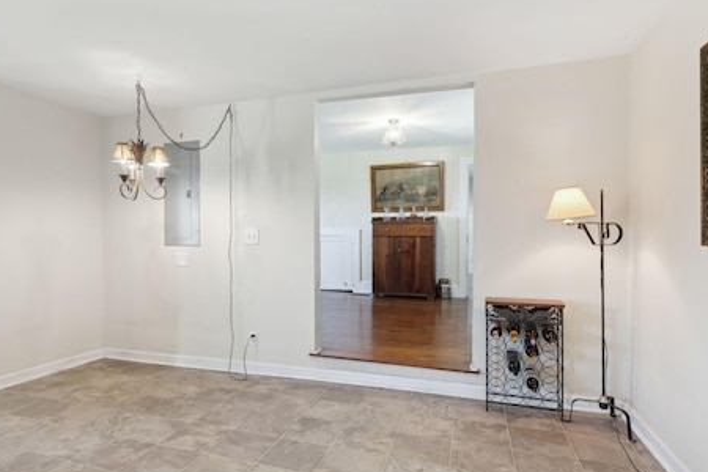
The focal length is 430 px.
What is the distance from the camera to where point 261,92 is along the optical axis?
363cm

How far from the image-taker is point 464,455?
2.45 m

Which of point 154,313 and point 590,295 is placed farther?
point 154,313

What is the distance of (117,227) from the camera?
418 cm

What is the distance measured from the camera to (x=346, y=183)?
759cm

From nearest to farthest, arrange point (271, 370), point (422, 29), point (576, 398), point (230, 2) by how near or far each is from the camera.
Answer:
point (230, 2) → point (422, 29) → point (576, 398) → point (271, 370)

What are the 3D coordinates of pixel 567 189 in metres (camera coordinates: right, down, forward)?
(1.32, -0.29, 2.91)

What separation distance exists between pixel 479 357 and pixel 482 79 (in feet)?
6.78

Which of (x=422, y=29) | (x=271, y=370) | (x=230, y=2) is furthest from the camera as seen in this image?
(x=271, y=370)

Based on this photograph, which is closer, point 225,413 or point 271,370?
point 225,413

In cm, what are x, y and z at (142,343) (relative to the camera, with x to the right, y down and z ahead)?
(-211, 107, 407)

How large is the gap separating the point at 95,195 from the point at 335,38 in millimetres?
2968

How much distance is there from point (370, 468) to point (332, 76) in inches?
105

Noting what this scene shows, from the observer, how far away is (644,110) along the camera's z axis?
2.88 metres

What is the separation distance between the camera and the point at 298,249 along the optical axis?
146 inches

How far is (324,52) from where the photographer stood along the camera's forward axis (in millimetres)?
2894

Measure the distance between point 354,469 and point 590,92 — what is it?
2870 mm

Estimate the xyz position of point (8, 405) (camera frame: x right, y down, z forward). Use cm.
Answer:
(-252, 123, 288)

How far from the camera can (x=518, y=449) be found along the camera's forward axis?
2.56 m

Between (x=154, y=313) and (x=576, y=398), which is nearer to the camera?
(x=576, y=398)

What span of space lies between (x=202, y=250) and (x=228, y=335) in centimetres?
83

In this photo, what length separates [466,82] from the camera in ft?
11.2

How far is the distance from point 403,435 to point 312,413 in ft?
2.18
